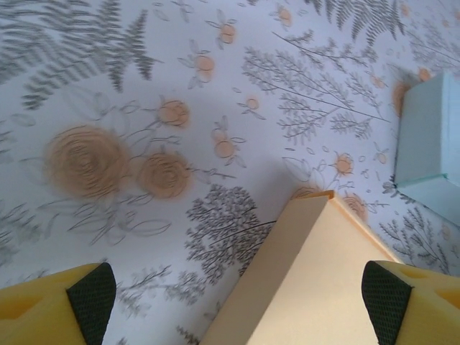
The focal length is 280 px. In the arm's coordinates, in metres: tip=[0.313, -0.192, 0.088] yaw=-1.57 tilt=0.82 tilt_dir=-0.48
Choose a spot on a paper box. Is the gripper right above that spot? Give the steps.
Paper box: pixel (296, 296)
Going straight down, the gripper lands at: (180, 264)
Error right in the picture ≈ 0.048 m
Error up in the picture ≈ -0.015 m
Picture right, in the arm's axes = (cos(yaw), sin(yaw)) = (cos(-1.57), sin(-1.57)) = (0.001, -1.000)
Picture up, in the arm's axes = (-sin(yaw), cos(yaw)) = (1.000, 0.001)
Move = error right · picture right + error up · picture up = 0.048 · (0.001, -1.000) + (-0.015) · (1.000, 0.001) = (-0.015, -0.048) m
New position = tip + move = (0.313, -0.192) + (-0.015, -0.048) = (0.298, -0.240) m
Distance to move = √((-0.015)² + (-0.048)²) = 0.050 m
Lined up (within 0.02 m)? 0.050 ≥ 0.02, so no
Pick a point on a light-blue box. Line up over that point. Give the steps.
Light-blue box: pixel (427, 176)
Going straight down, the gripper lands at: (180, 264)
Error right in the picture ≈ 0.186 m
Error up in the picture ≈ 0.060 m
Picture right, in the arm's axes = (cos(yaw), sin(yaw)) = (cos(-1.57), sin(-1.57)) = (0.001, -1.000)
Picture up, in the arm's axes = (-sin(yaw), cos(yaw)) = (1.000, 0.001)
Move = error right · picture right + error up · picture up = 0.186 · (0.001, -1.000) + 0.060 · (1.000, 0.001) = (0.060, -0.186) m
New position = tip + move = (0.313, -0.192) + (0.060, -0.186) = (0.373, -0.378) m
Distance to move = √(0.060² + (-0.186)²) = 0.195 m
Already lined up (within 0.02 m)? 0.195 ≥ 0.02, so no
